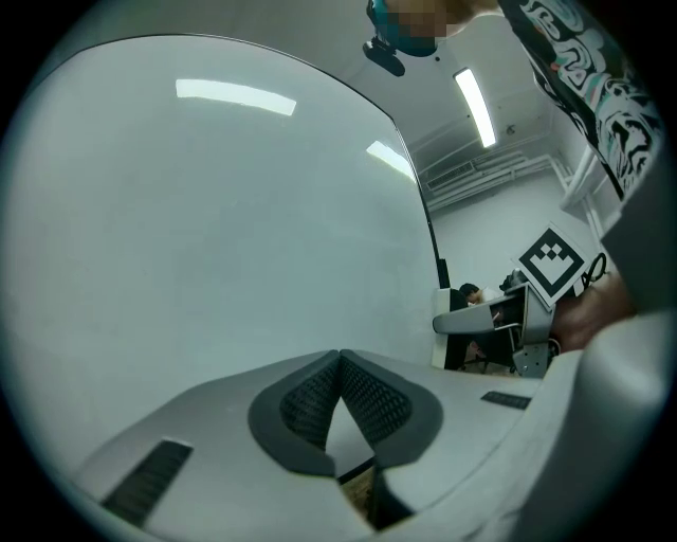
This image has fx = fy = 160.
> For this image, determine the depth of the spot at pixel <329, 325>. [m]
0.152 m
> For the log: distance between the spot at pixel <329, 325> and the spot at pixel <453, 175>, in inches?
141.6 in
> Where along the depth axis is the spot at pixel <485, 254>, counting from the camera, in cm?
246.0 cm
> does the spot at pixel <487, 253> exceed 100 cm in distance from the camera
Yep
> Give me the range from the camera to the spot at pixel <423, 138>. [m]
1.990 m
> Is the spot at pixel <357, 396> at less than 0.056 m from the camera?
Nope
